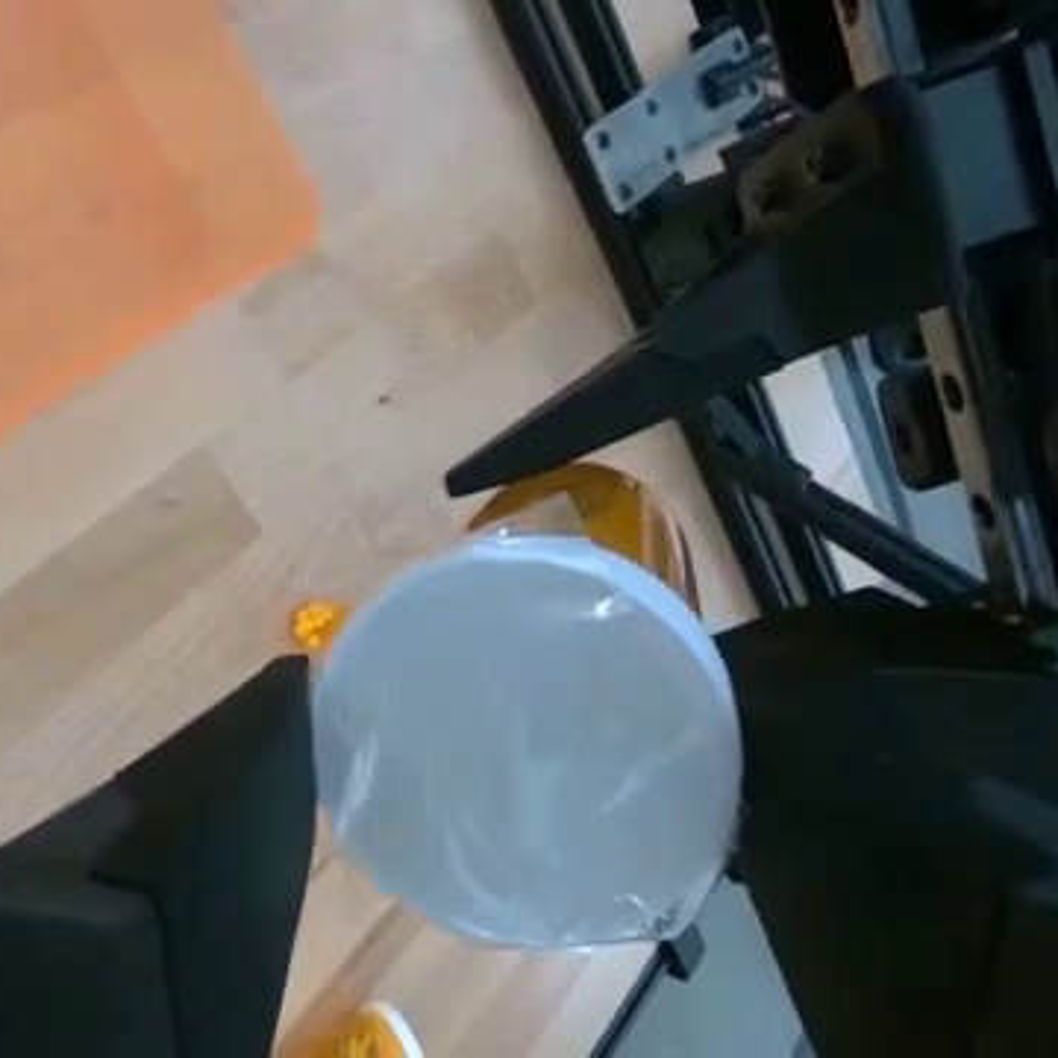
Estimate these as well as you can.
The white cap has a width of 4.2 centimetres.
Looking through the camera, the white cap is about 9.3 centimetres away.
